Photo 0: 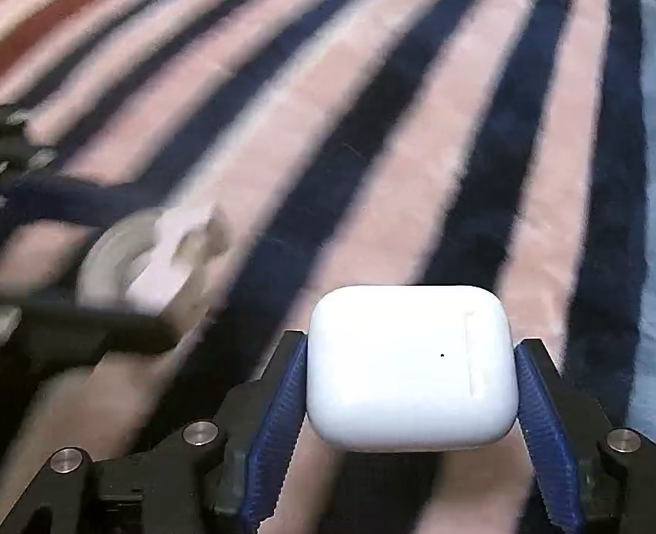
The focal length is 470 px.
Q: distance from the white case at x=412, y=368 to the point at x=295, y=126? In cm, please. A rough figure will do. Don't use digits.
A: Fifteen centimetres
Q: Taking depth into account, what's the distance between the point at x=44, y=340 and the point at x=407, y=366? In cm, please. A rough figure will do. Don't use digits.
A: Ten centimetres
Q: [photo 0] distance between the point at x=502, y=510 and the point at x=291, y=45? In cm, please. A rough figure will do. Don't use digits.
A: Twenty-six centimetres
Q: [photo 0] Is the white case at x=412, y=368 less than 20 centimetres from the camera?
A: Yes
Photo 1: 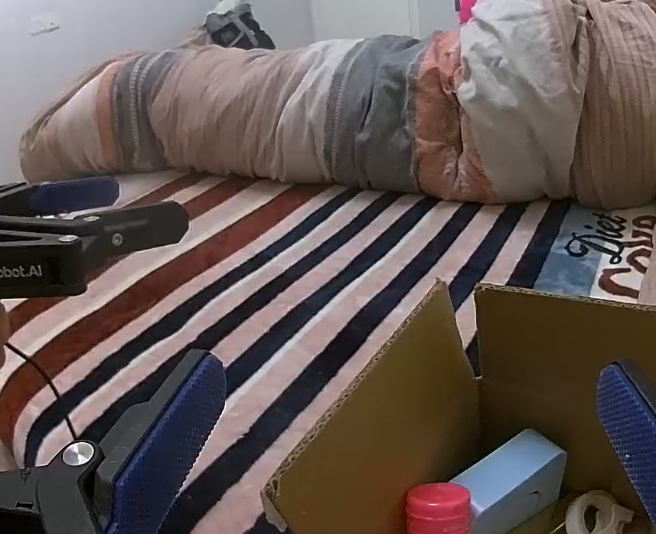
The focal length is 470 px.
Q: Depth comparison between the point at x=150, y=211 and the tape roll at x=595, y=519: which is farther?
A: The tape roll at x=595, y=519
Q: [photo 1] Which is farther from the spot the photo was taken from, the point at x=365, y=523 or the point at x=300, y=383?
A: The point at x=300, y=383
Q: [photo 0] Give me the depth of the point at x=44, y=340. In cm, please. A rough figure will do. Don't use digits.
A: Eleven centimetres
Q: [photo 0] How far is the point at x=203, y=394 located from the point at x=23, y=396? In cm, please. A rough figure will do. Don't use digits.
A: Eight centimetres
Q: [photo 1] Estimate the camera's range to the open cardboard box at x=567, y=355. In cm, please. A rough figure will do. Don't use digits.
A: Twenty-one centimetres
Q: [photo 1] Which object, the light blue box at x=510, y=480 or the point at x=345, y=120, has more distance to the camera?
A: The point at x=345, y=120
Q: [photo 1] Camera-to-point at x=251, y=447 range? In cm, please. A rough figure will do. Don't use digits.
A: Thirty-eight centimetres
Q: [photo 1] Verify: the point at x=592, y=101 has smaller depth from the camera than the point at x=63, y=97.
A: Yes
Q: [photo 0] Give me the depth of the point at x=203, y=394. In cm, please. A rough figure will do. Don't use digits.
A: Sixteen centimetres
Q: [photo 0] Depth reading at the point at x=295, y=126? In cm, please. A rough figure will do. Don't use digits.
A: Twenty-two centimetres
